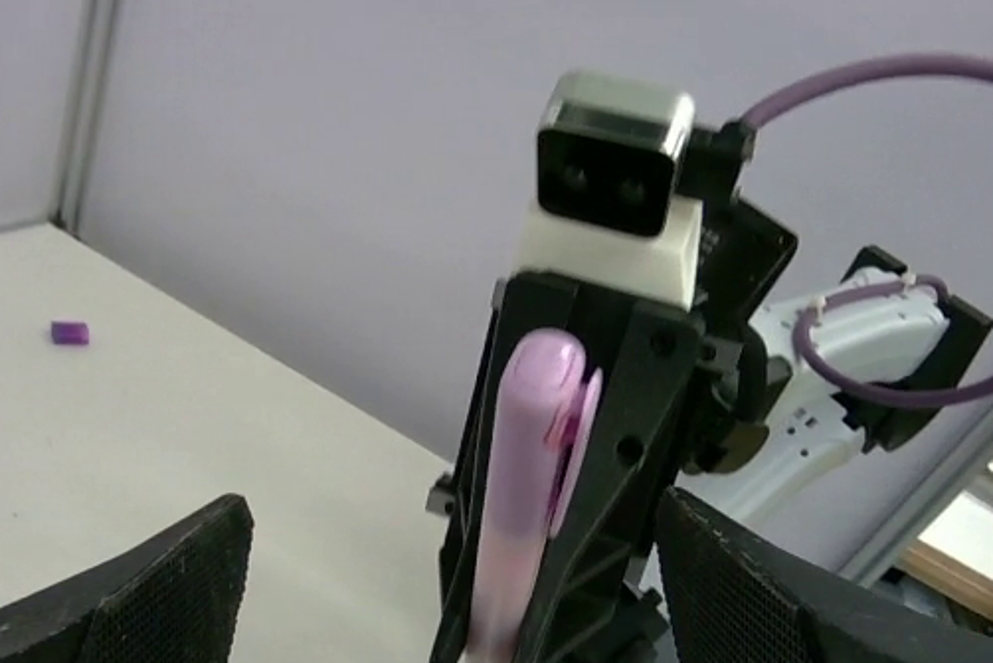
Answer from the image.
If the hand keeps moving straight where it points, how far until the fingertips are level with the pink highlighter at (x=544, y=416)?
Answer:
2.0 cm.
Does the pink highlighter at (x=544, y=416) sit on the left-hand side of the gripper in this picture?
a: Yes
b: No
Answer:
b
